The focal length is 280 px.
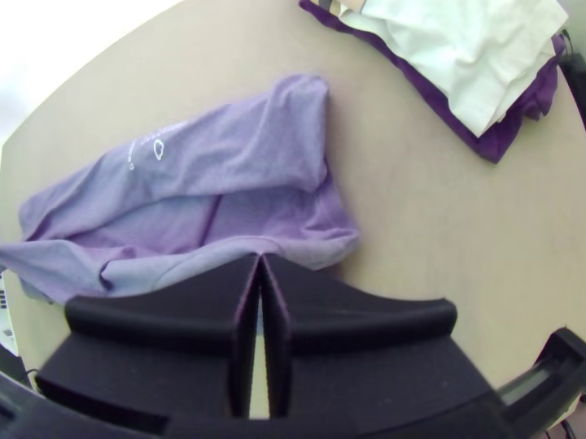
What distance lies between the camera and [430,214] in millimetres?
233

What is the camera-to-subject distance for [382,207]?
9.58 inches

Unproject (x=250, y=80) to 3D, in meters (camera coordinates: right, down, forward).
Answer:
(-0.045, -0.152, 0.275)

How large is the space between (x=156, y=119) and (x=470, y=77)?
349 mm

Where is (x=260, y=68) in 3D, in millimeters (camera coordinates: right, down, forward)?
(-33, -164, 272)

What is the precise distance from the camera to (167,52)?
0.31 m

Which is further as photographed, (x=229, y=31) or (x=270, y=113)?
(x=229, y=31)

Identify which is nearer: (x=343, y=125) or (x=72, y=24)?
(x=343, y=125)

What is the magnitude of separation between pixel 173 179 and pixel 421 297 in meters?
0.27

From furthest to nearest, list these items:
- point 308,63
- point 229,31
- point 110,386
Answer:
point 229,31 > point 308,63 > point 110,386

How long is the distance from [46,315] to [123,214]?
0.35 meters

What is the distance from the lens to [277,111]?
223mm

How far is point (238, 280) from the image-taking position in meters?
0.07

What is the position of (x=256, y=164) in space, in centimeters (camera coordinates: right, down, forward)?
(-3.1, -4.7, 23.6)

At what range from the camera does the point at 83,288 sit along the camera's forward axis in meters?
0.27

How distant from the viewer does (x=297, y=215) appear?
9.77 inches

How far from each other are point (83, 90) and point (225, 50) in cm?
30.0

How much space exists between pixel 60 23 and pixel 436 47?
0.59 m

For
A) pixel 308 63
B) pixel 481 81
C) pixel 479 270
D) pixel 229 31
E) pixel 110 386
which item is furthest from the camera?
pixel 229 31

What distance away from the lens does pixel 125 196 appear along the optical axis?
0.29m

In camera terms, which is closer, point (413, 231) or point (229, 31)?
point (413, 231)

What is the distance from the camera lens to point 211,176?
0.25 meters

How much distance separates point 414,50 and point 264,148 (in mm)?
160
